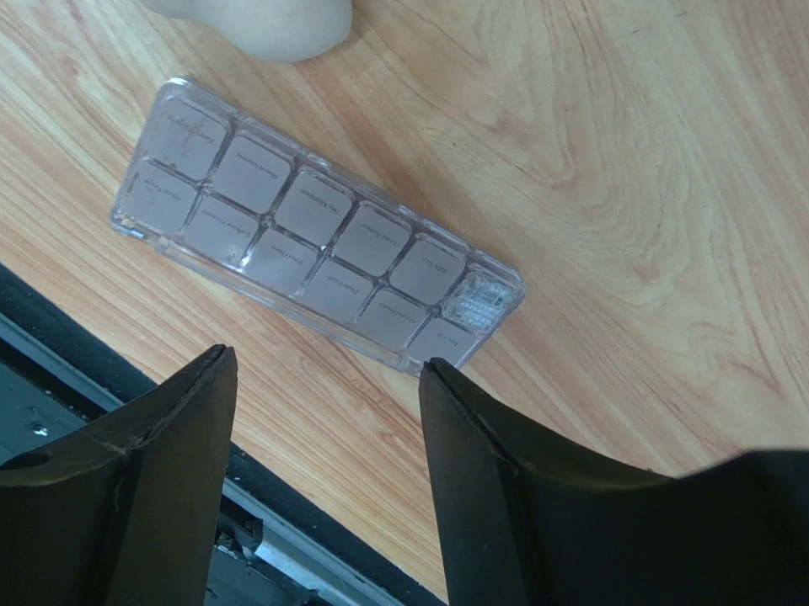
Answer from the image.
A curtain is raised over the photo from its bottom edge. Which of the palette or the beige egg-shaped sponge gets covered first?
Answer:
The palette.
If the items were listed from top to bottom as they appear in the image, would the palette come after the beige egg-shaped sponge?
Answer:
Yes.
